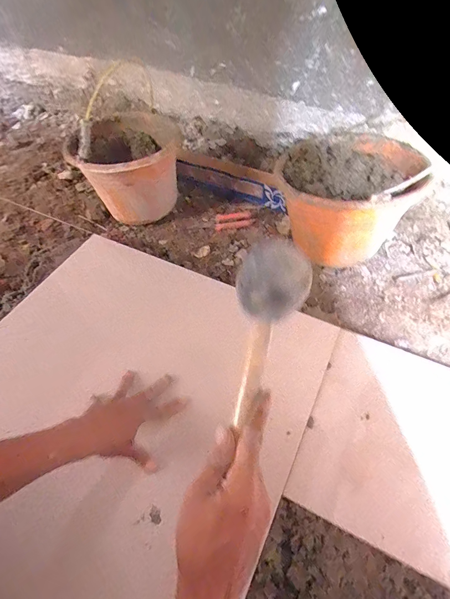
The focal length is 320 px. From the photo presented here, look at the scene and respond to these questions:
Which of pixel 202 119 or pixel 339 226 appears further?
pixel 202 119

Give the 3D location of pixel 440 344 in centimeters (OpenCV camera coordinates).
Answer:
(41.3, 8.6, 60.9)

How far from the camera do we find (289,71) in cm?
85.3

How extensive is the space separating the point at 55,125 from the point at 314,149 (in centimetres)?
108.9

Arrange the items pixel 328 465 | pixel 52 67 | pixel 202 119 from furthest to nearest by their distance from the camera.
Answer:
pixel 52 67 > pixel 202 119 > pixel 328 465

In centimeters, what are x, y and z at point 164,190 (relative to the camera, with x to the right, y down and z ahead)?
(-15.4, -27.8, 81.0)

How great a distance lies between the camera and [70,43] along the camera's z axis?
1.251 meters

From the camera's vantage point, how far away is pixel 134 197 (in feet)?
2.611

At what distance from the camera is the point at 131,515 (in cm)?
58.9

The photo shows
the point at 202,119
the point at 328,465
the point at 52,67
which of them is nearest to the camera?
the point at 328,465

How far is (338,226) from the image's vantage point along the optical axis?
612 millimetres

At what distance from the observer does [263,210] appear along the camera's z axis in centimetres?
89.4

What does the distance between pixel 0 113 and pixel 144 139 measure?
95.1 centimetres

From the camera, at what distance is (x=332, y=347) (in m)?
0.567

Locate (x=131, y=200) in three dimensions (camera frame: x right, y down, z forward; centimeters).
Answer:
(-23.7, -25.0, 80.3)

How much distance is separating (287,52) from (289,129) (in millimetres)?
184

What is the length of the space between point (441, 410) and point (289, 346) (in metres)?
0.264

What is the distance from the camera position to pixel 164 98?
1100 mm

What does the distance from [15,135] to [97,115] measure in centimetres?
34.9

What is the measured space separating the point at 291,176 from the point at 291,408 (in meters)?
0.448

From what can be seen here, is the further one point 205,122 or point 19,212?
point 205,122

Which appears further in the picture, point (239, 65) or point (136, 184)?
point (239, 65)

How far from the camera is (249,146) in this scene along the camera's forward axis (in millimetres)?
1052
